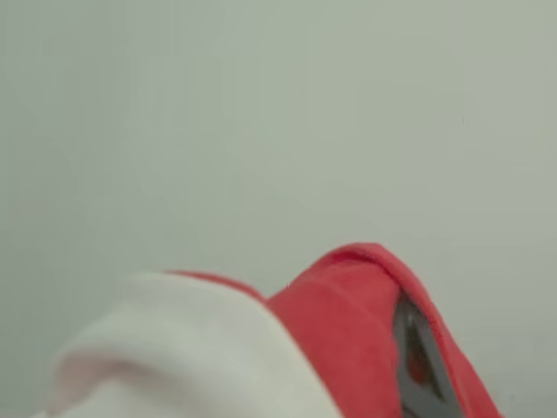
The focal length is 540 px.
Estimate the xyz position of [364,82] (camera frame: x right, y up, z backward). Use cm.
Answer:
(9.4, 13.7, -59.6)

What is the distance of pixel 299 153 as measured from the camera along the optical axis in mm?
629

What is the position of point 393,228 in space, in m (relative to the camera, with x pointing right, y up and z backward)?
(0.132, -0.021, -0.618)

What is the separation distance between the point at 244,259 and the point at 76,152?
0.228 m

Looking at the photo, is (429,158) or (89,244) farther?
(89,244)

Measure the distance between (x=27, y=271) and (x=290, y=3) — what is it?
46.4cm

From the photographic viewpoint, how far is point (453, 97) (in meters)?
0.576

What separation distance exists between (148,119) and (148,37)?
0.087 m

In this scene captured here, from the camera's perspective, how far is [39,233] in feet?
2.386

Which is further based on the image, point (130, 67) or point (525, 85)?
point (130, 67)

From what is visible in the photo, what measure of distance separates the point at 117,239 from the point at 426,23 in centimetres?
43.9

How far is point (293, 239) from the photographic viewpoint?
2.133 feet

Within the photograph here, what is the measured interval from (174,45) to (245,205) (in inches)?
7.31

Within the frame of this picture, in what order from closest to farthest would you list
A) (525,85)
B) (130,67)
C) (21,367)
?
(525,85) < (130,67) < (21,367)

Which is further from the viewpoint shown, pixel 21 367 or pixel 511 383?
pixel 21 367

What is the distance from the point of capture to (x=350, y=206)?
0.626 metres

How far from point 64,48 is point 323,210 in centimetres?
33.4

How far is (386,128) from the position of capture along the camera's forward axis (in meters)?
0.600

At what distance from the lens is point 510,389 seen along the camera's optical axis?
62.1 cm

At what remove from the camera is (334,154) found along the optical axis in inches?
24.38

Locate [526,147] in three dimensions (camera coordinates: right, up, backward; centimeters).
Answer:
(27.1, 7.2, -56.4)

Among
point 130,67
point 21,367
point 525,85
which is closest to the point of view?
point 525,85

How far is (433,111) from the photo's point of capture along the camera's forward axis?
1.914 feet
